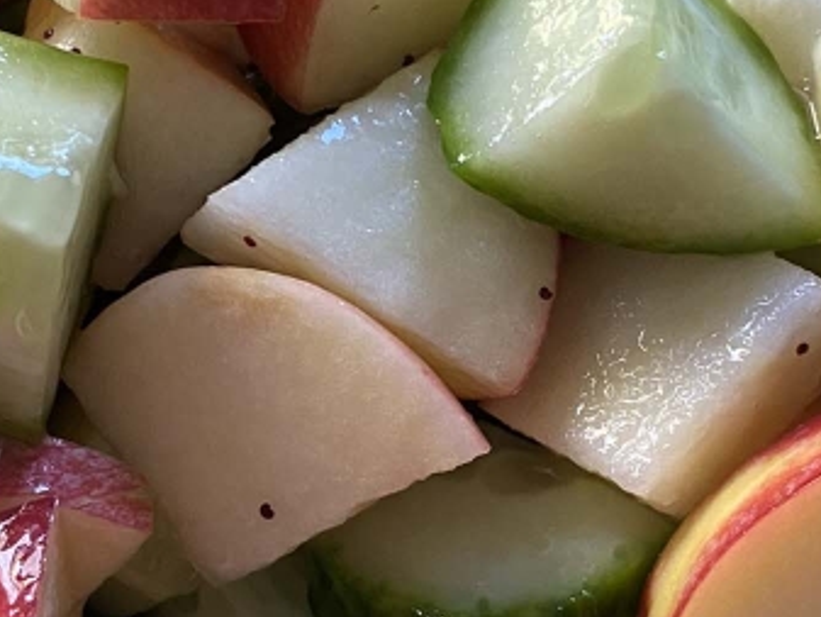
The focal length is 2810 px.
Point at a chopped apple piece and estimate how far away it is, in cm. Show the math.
Position in the image: (259, 410)
Opposite edges: (71, 362), (473, 457)
Size in pixels = √((473 - 71)² + (457 - 362)²) = 413 px
True size ≈ 3.6 cm
Distance = focal length × true size / size in pixels = 2810 × 3.6 / 413 = 24.5 cm
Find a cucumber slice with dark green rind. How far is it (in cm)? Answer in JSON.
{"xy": [629, 93], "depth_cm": 23.0}
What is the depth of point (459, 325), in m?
0.24
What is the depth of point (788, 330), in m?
0.24
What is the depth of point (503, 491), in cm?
24.6
